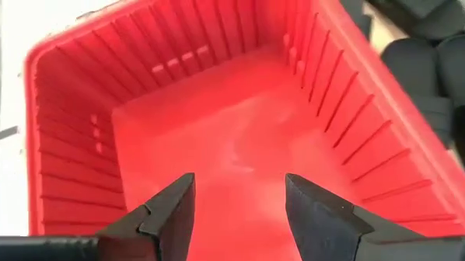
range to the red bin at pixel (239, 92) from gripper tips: 16.4 inches
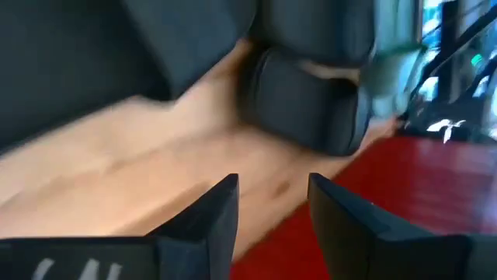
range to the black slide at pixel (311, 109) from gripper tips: 8.3 inches
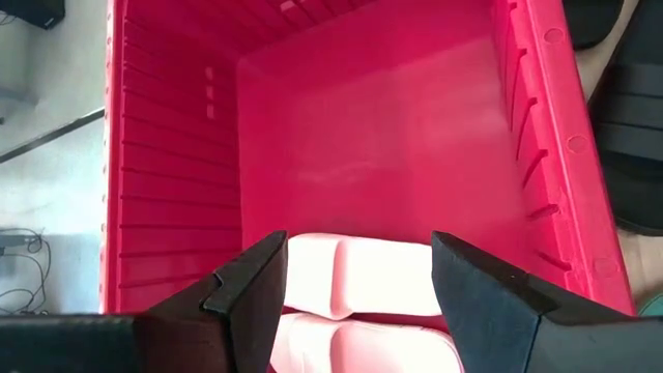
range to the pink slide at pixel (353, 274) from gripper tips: 11.6 inches
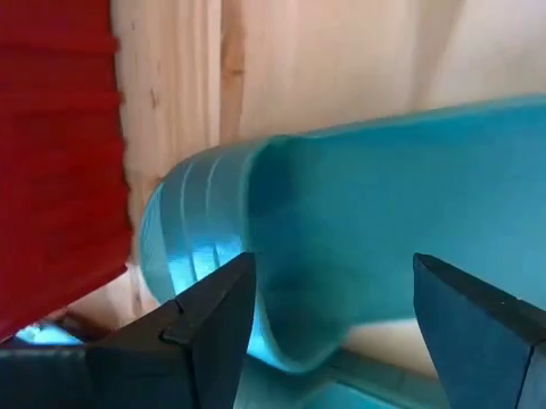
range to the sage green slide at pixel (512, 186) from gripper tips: 3.7 inches
